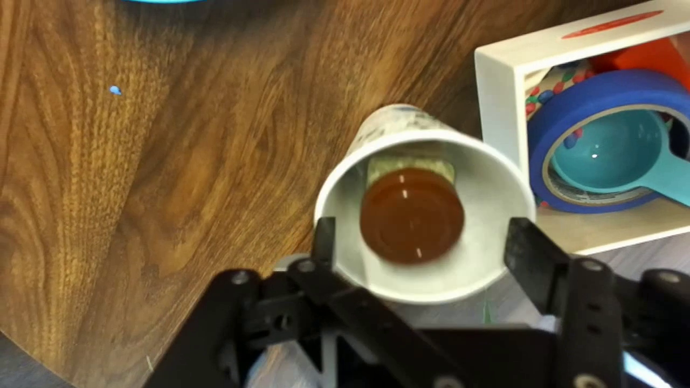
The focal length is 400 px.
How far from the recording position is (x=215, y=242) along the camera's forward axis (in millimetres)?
306

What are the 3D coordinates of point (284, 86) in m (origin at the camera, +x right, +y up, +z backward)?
(-0.040, 0.070, -0.252)

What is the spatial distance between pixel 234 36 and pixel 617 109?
223 mm

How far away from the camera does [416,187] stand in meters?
0.16

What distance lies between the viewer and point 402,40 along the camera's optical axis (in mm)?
244

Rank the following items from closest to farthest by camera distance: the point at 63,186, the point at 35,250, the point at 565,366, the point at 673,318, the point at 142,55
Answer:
1. the point at 565,366
2. the point at 673,318
3. the point at 142,55
4. the point at 63,186
5. the point at 35,250

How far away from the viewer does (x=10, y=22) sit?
0.736ft

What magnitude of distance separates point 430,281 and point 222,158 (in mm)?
165

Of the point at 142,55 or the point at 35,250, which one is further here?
the point at 35,250

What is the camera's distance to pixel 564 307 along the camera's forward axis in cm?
9.4

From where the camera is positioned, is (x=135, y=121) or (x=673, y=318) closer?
(x=673, y=318)

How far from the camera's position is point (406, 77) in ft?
0.84

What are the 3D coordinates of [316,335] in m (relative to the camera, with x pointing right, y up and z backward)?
(-0.009, -0.040, -0.113)

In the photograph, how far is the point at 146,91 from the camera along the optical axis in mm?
247

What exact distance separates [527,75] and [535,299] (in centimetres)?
11.9

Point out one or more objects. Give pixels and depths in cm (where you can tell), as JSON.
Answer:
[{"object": "salt shaker", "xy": [412, 215]}, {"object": "teal scoop", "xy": [604, 157], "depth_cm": 25.8}]

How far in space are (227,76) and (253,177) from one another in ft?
0.23

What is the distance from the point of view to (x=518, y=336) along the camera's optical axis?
0.306 ft
